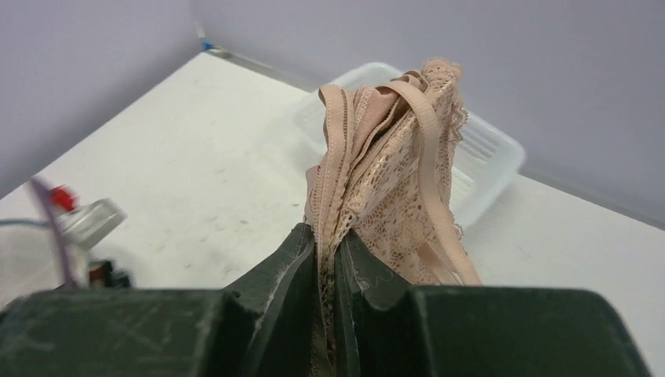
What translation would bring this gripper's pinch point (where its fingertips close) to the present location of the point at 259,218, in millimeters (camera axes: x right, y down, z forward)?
(-118, 34, 434)

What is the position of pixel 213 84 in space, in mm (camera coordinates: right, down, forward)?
(-269, -240, 786)

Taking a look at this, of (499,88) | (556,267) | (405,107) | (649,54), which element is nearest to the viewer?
(405,107)

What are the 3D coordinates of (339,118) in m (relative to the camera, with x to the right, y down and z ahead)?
(0.004, -0.025, 0.122)

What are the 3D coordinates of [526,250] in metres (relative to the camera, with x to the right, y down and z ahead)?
(0.332, 0.105, 0.570)

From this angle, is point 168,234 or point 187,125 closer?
point 168,234

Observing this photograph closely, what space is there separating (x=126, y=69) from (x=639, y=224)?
42.02 inches

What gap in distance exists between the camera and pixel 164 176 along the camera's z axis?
2.058 feet

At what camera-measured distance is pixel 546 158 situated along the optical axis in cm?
65.0

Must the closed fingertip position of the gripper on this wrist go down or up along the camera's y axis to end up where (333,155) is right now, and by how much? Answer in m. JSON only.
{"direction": "up", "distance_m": 0.029}

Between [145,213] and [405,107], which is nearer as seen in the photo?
[405,107]

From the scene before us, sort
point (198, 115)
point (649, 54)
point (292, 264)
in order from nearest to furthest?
point (292, 264) → point (649, 54) → point (198, 115)

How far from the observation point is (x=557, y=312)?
0.03 m

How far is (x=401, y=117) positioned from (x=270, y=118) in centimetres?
63.1

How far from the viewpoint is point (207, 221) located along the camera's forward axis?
0.58 m

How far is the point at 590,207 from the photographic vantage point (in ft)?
2.06

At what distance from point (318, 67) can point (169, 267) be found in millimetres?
515

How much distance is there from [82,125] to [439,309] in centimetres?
85.4

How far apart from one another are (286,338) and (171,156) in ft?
2.18

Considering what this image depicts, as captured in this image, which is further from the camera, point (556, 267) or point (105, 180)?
point (105, 180)

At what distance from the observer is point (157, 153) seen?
659 millimetres

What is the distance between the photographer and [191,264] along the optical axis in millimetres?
530

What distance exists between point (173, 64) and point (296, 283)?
0.90 metres

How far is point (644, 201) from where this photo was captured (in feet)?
2.01

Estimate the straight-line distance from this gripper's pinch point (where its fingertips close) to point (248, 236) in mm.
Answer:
439

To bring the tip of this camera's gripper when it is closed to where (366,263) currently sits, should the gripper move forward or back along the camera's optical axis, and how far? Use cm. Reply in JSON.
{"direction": "back", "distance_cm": 5.4}

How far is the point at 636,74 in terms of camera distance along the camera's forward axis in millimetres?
481
